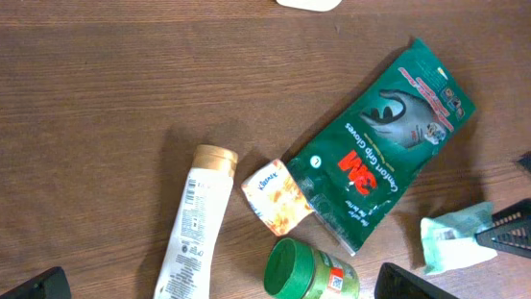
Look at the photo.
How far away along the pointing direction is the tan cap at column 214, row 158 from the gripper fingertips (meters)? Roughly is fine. 0.23 meters
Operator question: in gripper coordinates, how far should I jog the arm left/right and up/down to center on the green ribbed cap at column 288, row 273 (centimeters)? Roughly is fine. right: 7 centimeters, then down: 16 centimeters
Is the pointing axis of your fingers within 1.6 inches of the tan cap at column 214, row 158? nope
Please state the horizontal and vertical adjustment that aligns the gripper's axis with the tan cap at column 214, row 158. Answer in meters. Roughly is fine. left: 0.01 meters, then down: 0.06 meters
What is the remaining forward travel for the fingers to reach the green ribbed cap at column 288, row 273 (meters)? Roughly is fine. 0.17 meters
